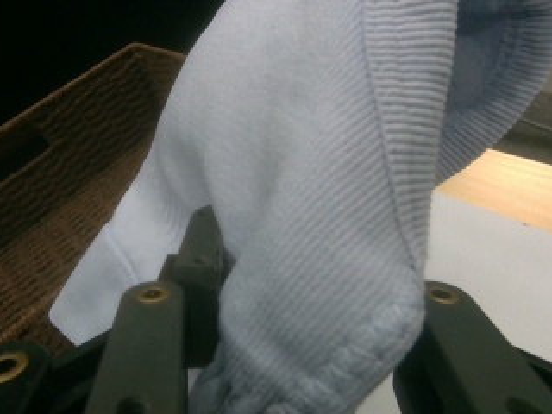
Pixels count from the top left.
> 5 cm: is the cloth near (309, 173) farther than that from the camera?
Yes.
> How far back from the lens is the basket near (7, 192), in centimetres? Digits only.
39.1
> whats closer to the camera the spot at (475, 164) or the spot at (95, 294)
spot at (95, 294)
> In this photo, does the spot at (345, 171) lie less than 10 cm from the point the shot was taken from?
Yes.
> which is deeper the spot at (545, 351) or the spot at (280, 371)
spot at (545, 351)
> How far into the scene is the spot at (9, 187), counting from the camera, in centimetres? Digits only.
39.0
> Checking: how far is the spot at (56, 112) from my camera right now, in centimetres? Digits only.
39.7
